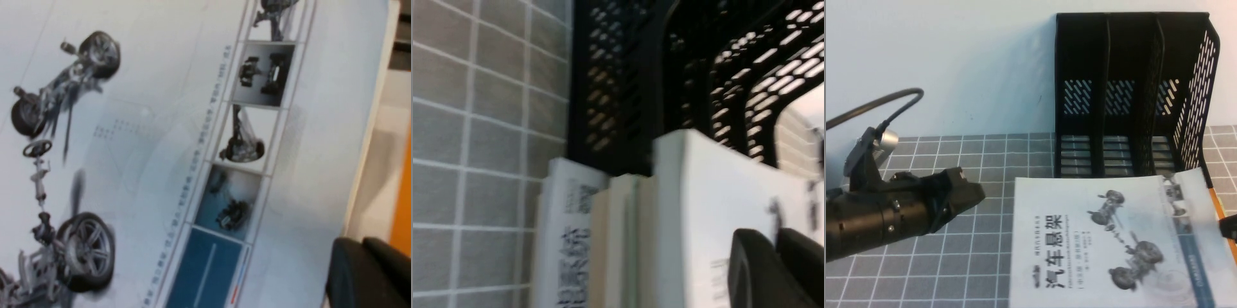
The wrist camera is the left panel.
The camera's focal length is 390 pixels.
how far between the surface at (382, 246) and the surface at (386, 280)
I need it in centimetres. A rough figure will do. 2 cm
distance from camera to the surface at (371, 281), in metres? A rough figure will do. 0.09 m
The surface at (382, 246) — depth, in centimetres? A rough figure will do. 11 cm
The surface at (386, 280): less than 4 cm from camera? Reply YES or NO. NO
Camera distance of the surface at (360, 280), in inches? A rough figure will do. 4 in
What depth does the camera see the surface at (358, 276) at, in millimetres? 92 mm
